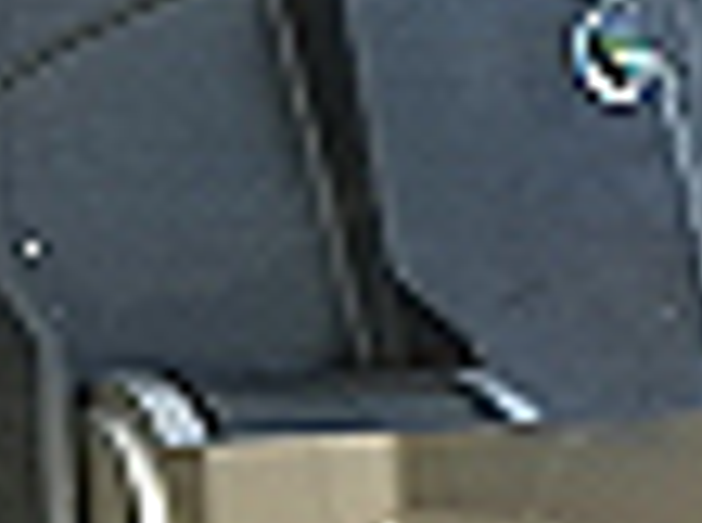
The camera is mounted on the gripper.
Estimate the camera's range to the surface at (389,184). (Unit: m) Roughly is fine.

roughly 0.59 metres

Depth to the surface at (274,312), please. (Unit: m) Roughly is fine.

roughly 0.56 metres

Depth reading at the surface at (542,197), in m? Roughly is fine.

roughly 0.66 metres

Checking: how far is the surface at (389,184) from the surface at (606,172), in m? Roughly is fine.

roughly 0.16 metres

